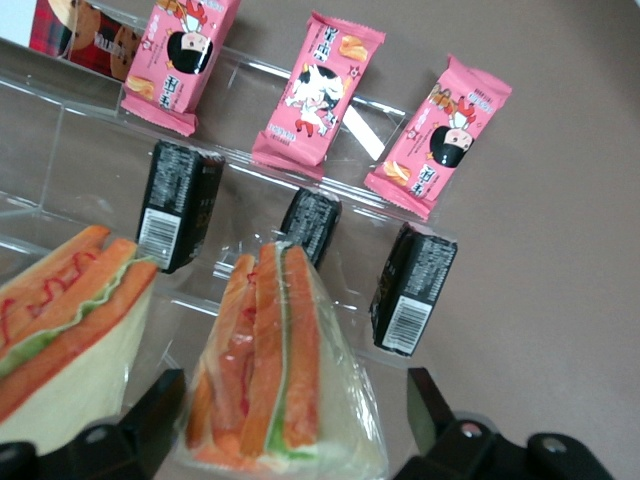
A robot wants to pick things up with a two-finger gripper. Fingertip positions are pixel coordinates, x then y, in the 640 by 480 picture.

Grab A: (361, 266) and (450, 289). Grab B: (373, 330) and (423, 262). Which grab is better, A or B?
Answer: A

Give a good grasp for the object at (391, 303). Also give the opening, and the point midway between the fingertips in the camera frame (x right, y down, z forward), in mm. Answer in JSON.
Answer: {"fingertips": [[368, 260], [437, 308]], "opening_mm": 56, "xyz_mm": [51, 29, 250]}

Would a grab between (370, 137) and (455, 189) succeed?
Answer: Yes

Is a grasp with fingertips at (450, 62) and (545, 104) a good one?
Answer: No

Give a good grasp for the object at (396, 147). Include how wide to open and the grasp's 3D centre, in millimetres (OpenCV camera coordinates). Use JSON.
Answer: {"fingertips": [[394, 114], [465, 162]], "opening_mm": 70, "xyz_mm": [85, -83, 311]}

